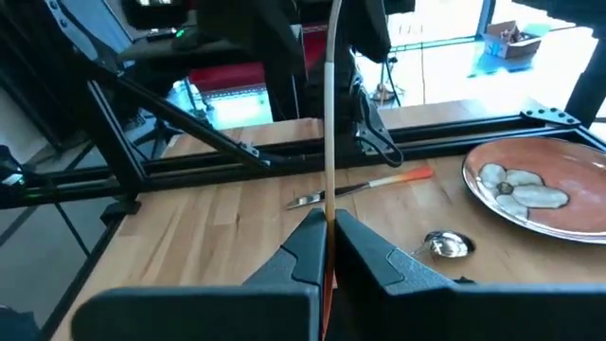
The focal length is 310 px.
Give the true size of the spoon at column 450, row 244 along its longest axis. In cm, please.
5.8 cm.

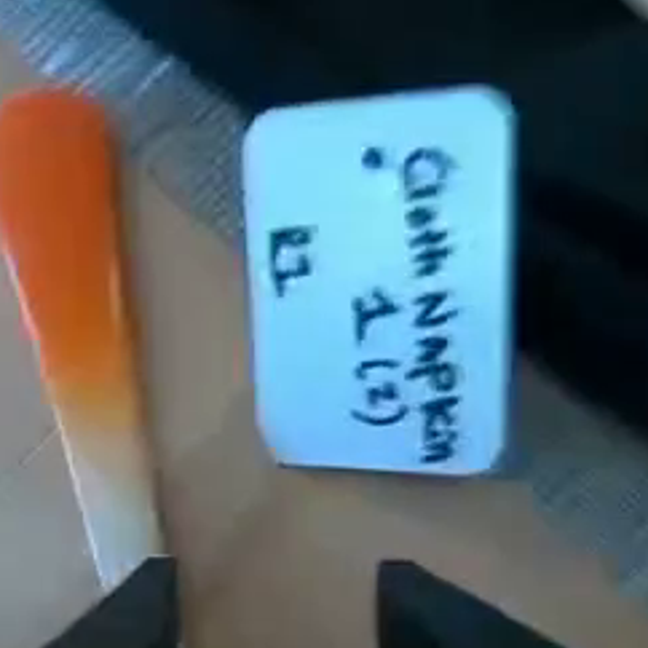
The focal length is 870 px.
Give the true size of the white tag at column 384, row 277 along its longest axis. In cm, please.
5.1 cm.

